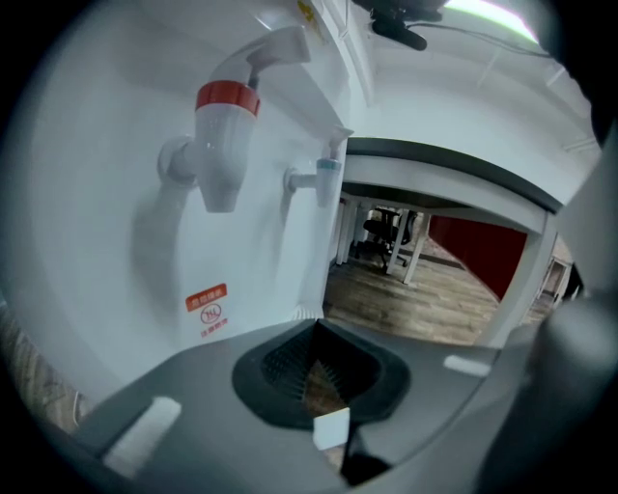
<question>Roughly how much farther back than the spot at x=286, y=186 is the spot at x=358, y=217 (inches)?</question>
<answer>61.9</answer>
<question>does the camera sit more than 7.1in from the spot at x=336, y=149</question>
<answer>No.</answer>
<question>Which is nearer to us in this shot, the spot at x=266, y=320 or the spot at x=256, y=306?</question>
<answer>spot at x=256, y=306</answer>
